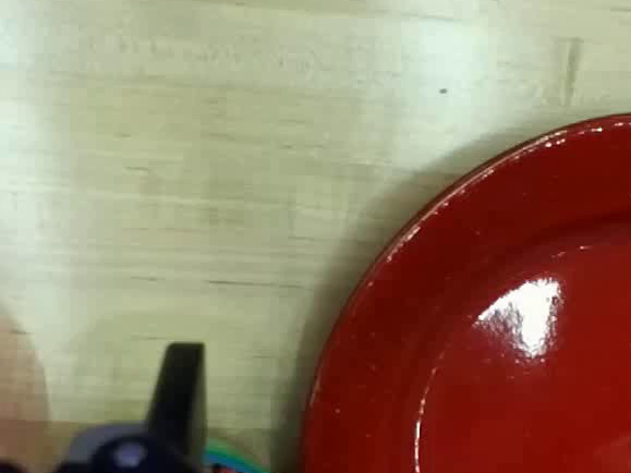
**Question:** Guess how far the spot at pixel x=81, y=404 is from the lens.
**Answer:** Roughly 29.9 centimeters

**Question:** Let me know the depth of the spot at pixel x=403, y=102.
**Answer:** Roughly 30.2 centimeters

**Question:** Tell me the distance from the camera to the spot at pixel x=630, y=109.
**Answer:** Roughly 31.6 centimeters

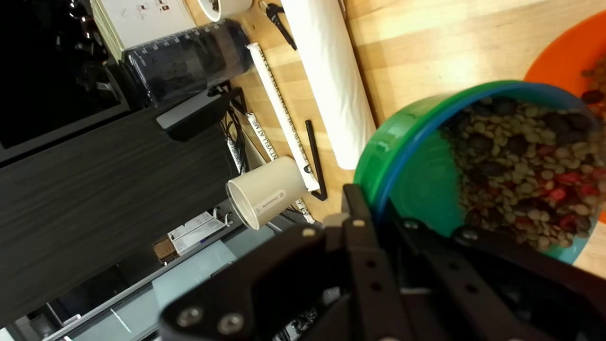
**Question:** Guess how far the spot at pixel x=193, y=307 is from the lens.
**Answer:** Roughly 8.5 centimeters

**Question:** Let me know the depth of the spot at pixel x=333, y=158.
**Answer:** Roughly 52.9 centimeters

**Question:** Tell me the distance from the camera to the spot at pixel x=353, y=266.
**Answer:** Roughly 9.5 centimeters

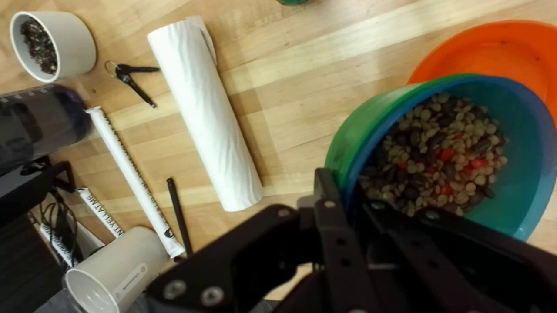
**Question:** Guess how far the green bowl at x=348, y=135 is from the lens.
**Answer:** Roughly 16.0 centimeters

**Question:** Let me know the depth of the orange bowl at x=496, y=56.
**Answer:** Roughly 24.8 centimeters

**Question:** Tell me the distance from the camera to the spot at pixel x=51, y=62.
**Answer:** Roughly 40.9 centimeters

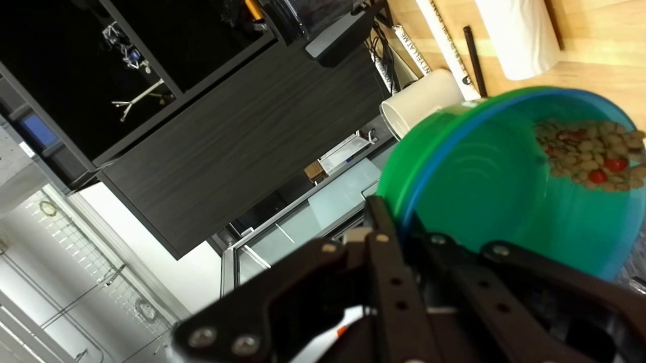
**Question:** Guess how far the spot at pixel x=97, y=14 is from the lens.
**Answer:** Roughly 107.4 centimeters

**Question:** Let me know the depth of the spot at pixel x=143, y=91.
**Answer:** Roughly 112.9 centimeters

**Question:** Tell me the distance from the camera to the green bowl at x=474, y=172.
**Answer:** Roughly 19.7 centimeters

